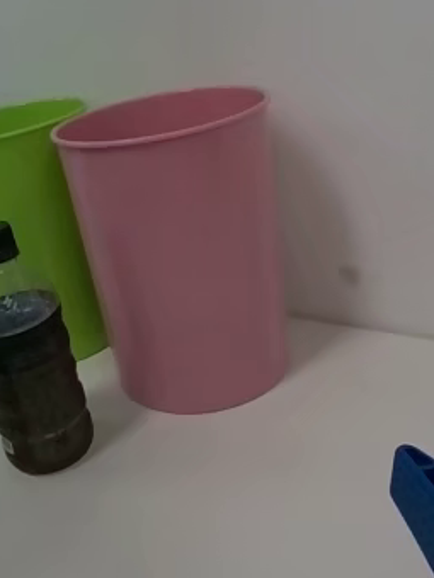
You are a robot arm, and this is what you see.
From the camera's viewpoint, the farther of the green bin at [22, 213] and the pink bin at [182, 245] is the green bin.
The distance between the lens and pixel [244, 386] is 52.2 centimetres.
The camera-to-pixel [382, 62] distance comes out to 49.7 centimetres.
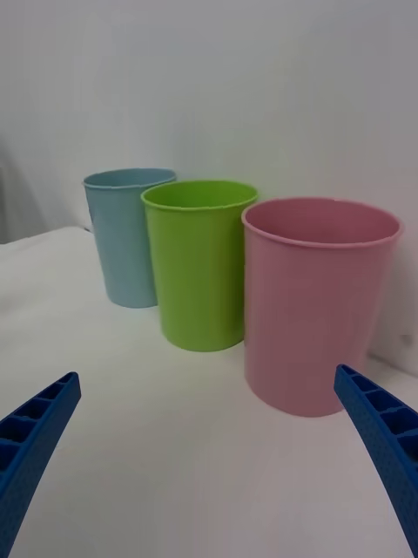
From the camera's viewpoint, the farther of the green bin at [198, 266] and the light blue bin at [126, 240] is the light blue bin.
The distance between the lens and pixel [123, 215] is 53.3 centimetres.
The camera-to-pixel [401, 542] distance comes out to 28.6 centimetres.
